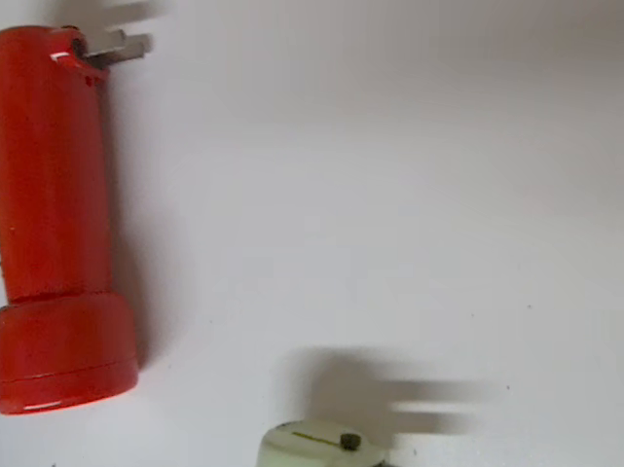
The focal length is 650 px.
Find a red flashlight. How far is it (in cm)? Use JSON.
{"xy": [59, 326], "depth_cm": 21.1}
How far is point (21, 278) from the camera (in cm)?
21.9
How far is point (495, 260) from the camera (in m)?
0.195
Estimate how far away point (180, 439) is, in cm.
23.7
